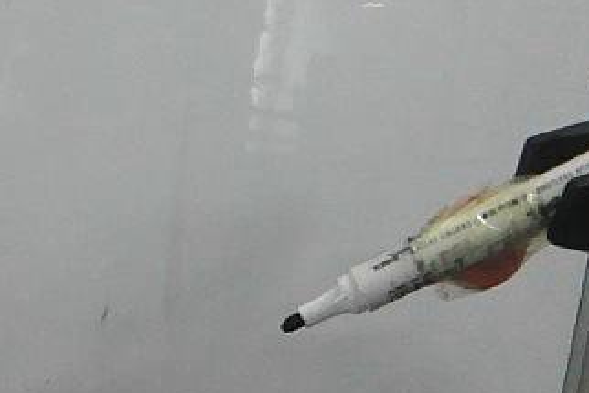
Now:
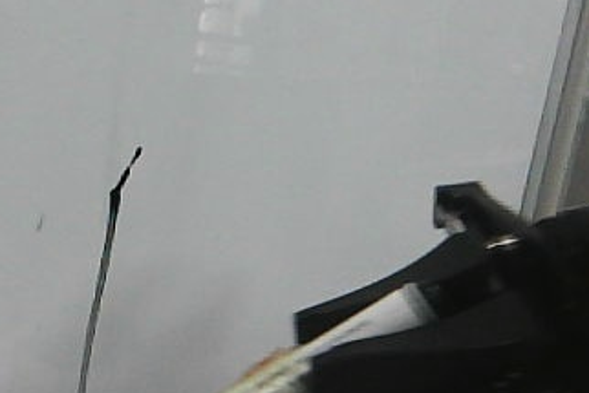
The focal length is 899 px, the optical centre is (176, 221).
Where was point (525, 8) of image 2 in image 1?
[569, 81]
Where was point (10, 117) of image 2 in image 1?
[71, 197]
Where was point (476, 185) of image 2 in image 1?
moved
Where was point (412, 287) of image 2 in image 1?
moved
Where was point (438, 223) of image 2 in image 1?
moved
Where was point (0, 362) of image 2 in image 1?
out of view
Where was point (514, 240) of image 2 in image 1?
moved
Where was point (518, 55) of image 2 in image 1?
hidden
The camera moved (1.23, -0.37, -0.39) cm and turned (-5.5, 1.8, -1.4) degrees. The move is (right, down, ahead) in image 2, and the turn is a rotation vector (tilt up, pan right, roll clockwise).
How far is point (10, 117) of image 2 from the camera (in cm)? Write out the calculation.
Same point in image 1: (71, 197)
Lens distortion: small
Without the rotation = (71, 197) rotated by (5.5, -1.8, 1.4) degrees = (43, 107)
Shift in x = 43 − 10 = 33 px
Pixels from centre = 43 − 176 = -133 px
Depth = (focal length × move right − pixels from centre × move ahead) ÷ shift = (899 × 1.23 − (-133) × (-0.39)) ÷ 33 = (1105.77 − 51.87) ÷ 33 = 1053.9 ÷ 33 = 31.9 cm
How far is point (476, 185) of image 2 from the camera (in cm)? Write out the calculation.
Same point in image 1: it moved, so can't triangulate
Depth by eye ≈ 36.9 cm
